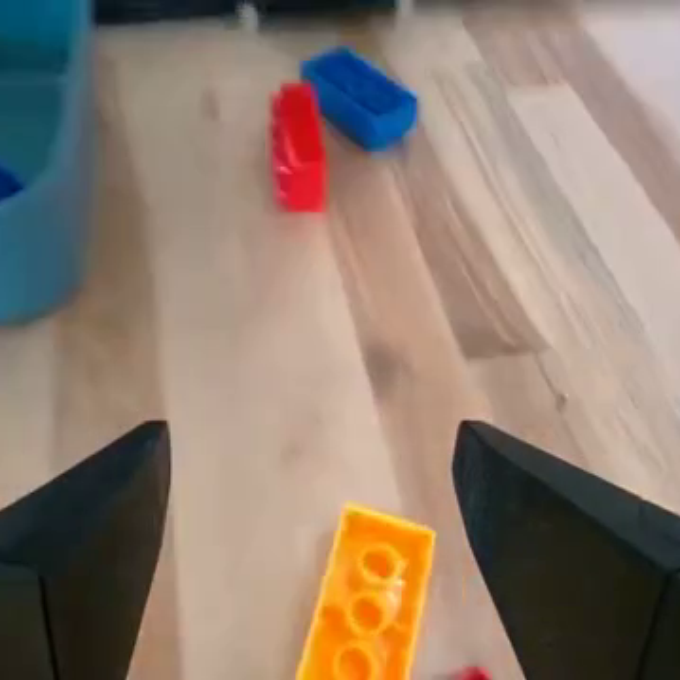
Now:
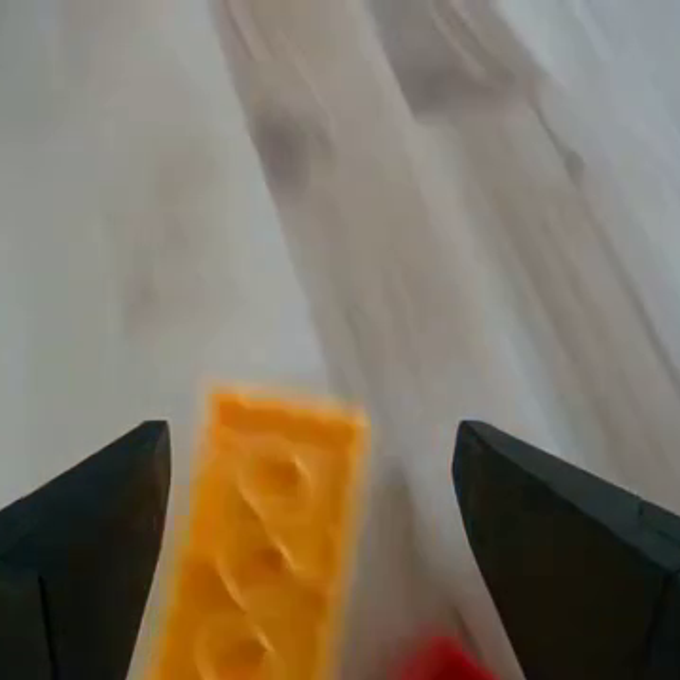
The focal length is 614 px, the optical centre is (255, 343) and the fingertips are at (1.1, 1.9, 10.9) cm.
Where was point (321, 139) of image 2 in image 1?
[406, 368]
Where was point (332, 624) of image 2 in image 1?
[409, 651]
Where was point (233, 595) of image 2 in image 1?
[354, 629]
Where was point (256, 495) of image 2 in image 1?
[368, 572]
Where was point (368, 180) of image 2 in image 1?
[434, 396]
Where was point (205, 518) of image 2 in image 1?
[339, 583]
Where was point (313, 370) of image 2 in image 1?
[394, 505]
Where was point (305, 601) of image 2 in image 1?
[395, 636]
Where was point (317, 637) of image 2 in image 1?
[401, 656]
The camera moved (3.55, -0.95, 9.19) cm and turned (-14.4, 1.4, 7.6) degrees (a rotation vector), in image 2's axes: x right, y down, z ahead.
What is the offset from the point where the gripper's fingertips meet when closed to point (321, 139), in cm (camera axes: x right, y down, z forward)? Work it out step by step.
Match in image 1: (406, 368)
Lens distortion: small
Corrected for the turn = (406, 368) rotated by (14.4, -1.4, -7.6) degrees = (385, 193)
Parallax in x = 385 − 321 = 64 px
Pixels from centre = 385 − 255 = 130 px
Depth = (focal length × move right − pixels from centre × move ahead) ÷ parallax = (614 × 3.55 − 130 × 9.19) ÷ 64 = (2179.7 − 1194.7) ÷ 64 = 985 ÷ 64 = 15.4 cm
Right of the camera = (x − centre x) × depth ÷ focal length = (321 − 255) × 15.4 ÷ 614 = 1.7 cm
Down from the camera = (y − centre y) × depth ÷ focal length = (139 − 343) × 15.4 ÷ 614 = -5.1 cm
Offset = (right, down, depth) − fingertips = (1.7, -5.1, 15.4) − (1.1, 1.9, 10.9) = (0.6, -7.0, 4.5) cm
Would closing now pinch that exact spot? no
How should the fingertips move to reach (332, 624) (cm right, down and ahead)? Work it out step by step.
Match in image 1: (409, 651)
Lens distortion: small
Corrected for the turn = (409, 651) rotated by (14.4, -1.4, -7.6) degrees = (407, 456)
Parallax in y = 456 − 624 = -168 px
Pixels from centre = 456 − 343 = 113 px
Depth = (focal length × move down − pixels from centre × move ahead) ÷ parallax = (614 × (-0.95) − 113 × 9.19) ÷ (-168) = (-583.3 − 1038.47) ÷ (-168) = -1621.77 ÷ (-168) = 9.7 cm
Right of the camera = (x − centre x) × depth ÷ focal length = (332 − 255) × 9.7 ÷ 614 = 1.2 cm
Down from the camera = (y − centre y) × depth ÷ focal length = (624 − 343) × 9.7 ÷ 614 = 4.4 cm
Offset = (right, down, depth) − fingertips = (1.2, 4.4, 9.7) − (1.1, 1.9, 10.9) = (0.1, 2.5, -1.2) cm
Would closing now pinch that exact spot? no
